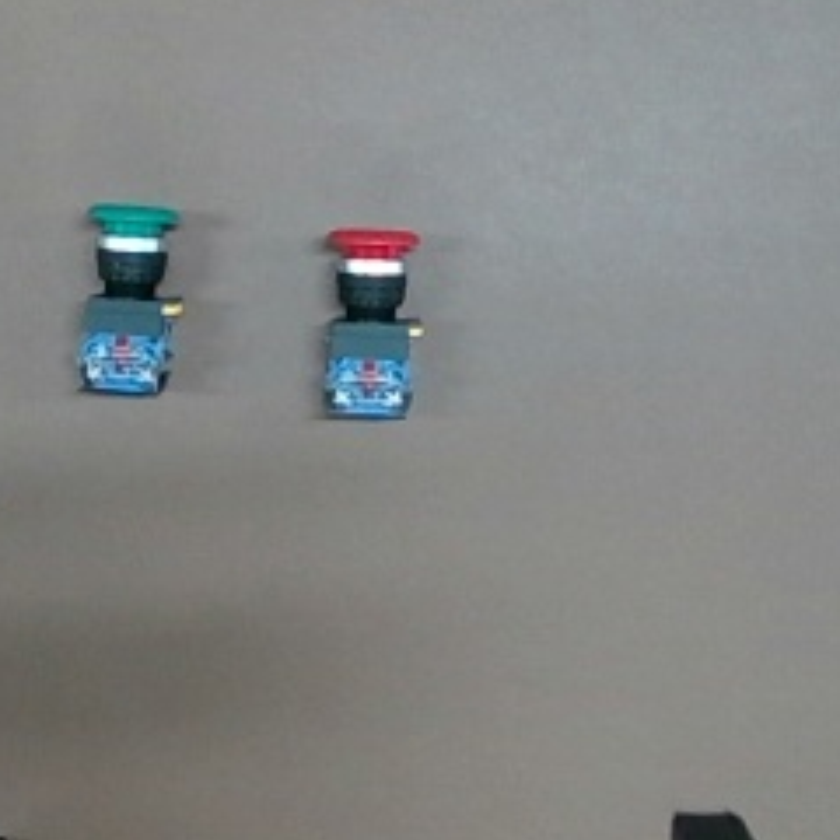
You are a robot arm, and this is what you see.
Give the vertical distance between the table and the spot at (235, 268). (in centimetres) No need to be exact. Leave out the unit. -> 0
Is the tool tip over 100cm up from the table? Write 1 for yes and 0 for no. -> 0
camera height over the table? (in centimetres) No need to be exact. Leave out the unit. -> 58
